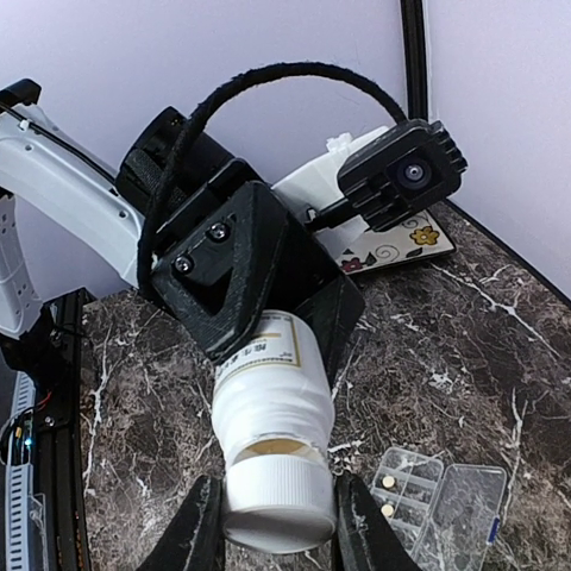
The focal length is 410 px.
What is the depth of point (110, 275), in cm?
74.9
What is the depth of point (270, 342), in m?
0.115
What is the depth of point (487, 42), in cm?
48.9
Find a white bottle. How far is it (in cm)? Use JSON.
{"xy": [273, 415], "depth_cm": 9.6}
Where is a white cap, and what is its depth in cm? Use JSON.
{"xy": [278, 512], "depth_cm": 7.8}
